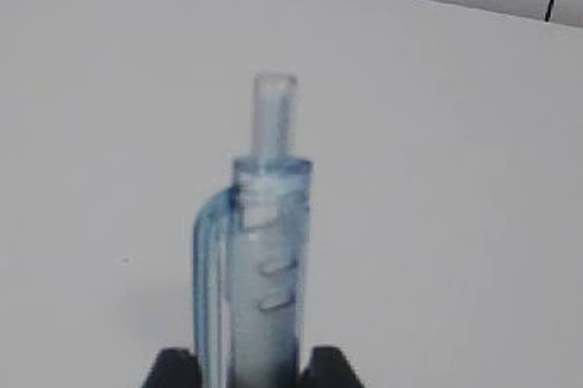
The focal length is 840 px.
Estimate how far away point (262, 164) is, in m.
0.108
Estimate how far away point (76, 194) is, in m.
0.642
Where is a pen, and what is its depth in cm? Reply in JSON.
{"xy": [252, 228], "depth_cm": 10.9}
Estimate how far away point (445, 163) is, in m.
0.662
